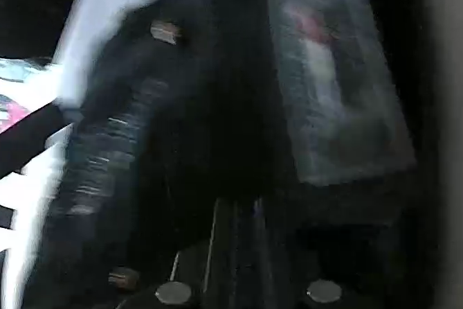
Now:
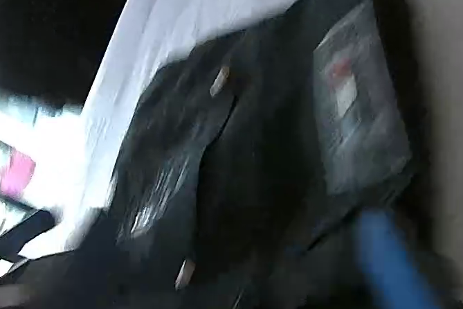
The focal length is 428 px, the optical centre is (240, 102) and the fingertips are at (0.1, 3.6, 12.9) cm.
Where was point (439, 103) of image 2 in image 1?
[442, 65]
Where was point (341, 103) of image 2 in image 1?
[310, 58]
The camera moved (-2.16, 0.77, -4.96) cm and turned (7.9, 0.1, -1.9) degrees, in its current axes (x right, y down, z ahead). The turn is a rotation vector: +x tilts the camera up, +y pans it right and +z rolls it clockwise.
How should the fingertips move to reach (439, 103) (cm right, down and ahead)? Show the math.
Match in image 1: (442, 65)
Lens distortion: too large to triangulate
Depth ~ 21.7 cm
Right of the camera ~ 10.9 cm
Down from the camera ~ 0.0 cm
Offset = (right, down, depth) - fingertips = (10.9, 0.0, 21.7) - (0.1, 3.6, 12.9) = (10.8, -3.6, 8.8) cm
Between the fingers? no
